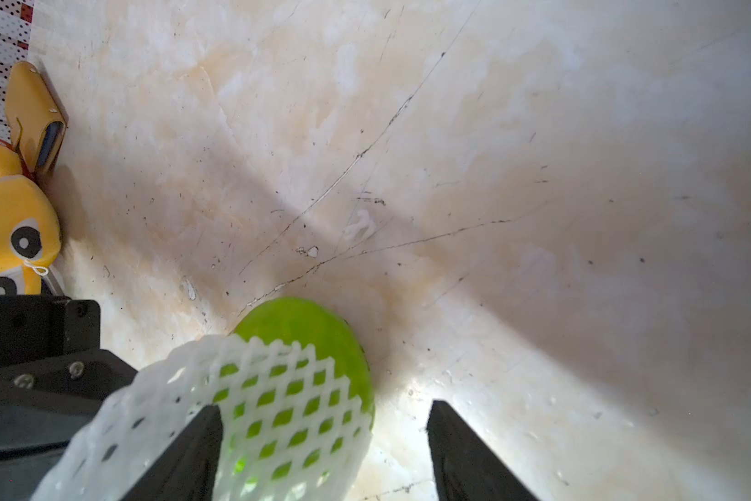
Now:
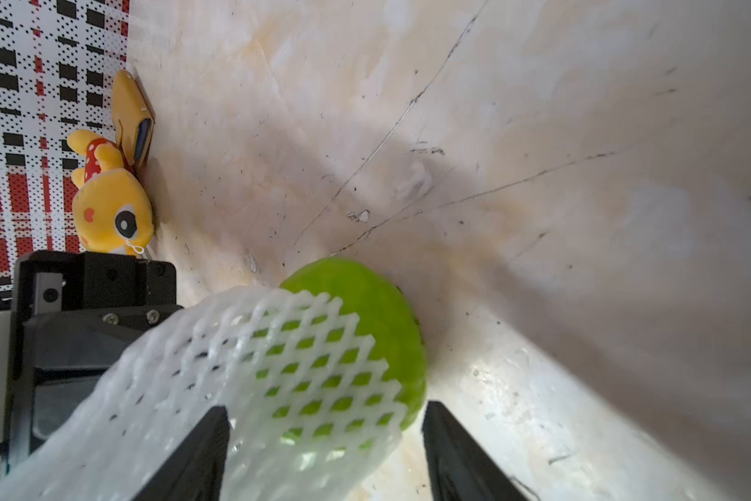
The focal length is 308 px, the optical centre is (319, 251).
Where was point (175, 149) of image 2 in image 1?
[96, 161]
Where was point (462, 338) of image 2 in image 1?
[400, 364]
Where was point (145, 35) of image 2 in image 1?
[56, 26]
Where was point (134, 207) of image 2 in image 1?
[38, 222]
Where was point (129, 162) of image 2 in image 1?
[30, 168]
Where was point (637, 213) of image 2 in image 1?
[525, 267]
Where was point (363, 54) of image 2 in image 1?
[314, 106]
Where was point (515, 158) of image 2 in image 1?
[441, 215]
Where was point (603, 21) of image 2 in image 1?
[502, 122]
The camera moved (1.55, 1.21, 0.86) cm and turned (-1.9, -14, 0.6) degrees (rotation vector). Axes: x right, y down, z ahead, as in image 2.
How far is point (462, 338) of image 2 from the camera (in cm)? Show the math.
In image 1: (400, 364)
Lens distortion: small, but non-square pixels can throw off triangulation
Depth ≈ 13.5 cm
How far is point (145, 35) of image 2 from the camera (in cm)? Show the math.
In image 1: (56, 26)
Lens distortion: small, but non-square pixels can throw off triangulation
Depth ≈ 39.1 cm
